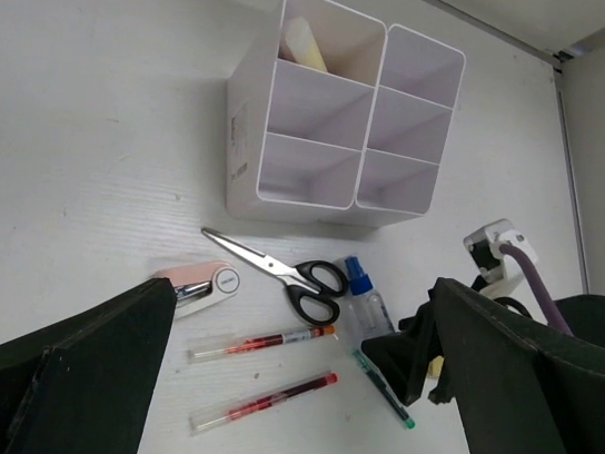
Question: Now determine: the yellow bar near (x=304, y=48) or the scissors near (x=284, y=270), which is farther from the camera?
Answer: The scissors

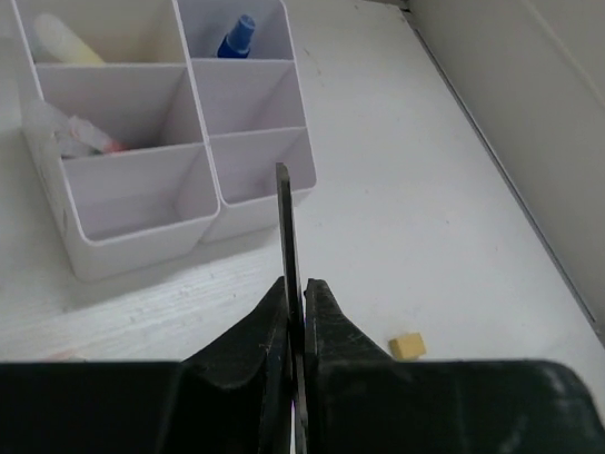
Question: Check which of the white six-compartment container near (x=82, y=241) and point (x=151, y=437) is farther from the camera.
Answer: The white six-compartment container near (x=82, y=241)

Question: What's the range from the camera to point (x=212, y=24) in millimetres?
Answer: 348 mm

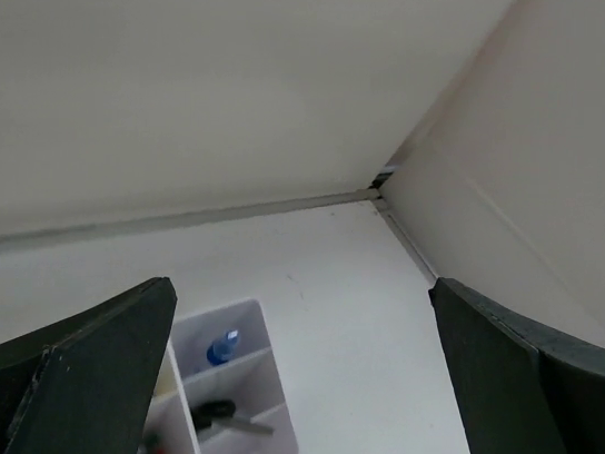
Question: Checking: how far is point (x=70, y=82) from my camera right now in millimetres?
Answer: 399 mm

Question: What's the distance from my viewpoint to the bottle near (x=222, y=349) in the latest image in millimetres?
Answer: 395 mm

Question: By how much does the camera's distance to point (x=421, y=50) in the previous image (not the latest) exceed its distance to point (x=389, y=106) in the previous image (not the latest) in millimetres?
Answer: 118 mm

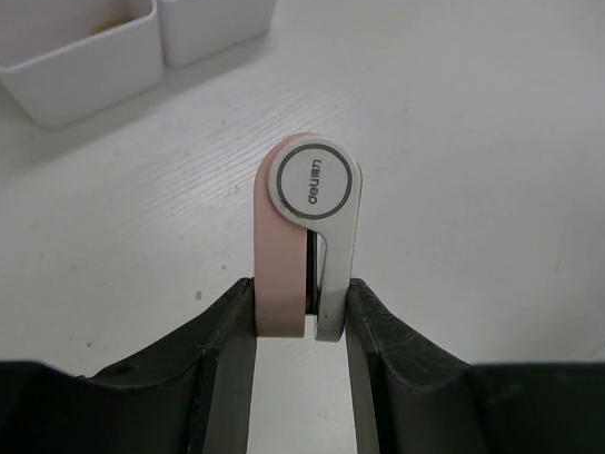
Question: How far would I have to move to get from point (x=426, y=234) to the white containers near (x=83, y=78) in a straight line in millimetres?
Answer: 255 mm

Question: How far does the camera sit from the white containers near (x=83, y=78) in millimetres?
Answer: 265 mm

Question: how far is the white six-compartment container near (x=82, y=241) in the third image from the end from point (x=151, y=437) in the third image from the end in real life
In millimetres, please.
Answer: 258 mm

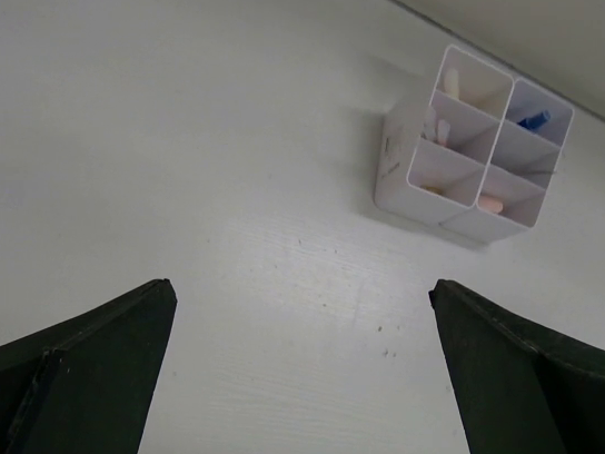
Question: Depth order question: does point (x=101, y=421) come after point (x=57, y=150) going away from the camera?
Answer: No

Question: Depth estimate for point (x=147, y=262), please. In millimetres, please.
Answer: 412 mm

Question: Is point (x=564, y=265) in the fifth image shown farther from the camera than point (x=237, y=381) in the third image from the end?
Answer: Yes

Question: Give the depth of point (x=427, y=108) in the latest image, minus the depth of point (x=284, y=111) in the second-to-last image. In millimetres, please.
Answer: 126 mm

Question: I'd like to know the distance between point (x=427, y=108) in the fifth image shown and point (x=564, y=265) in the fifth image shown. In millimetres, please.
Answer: 353 mm

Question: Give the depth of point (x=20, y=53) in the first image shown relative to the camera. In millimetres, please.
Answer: 351 mm

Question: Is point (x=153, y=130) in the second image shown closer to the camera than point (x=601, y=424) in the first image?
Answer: No

